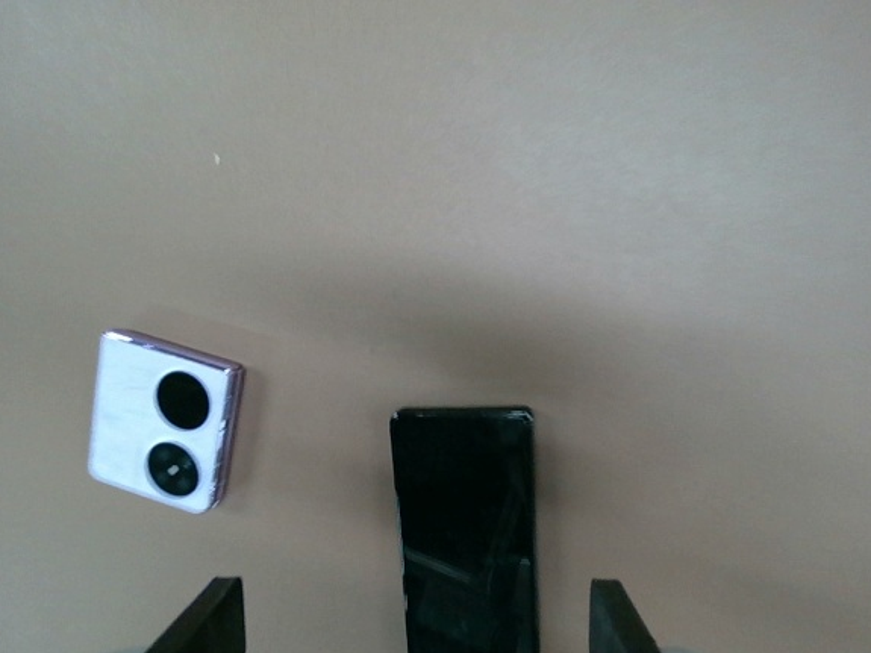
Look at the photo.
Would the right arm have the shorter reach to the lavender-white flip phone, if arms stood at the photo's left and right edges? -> no
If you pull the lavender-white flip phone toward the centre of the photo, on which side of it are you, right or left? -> right
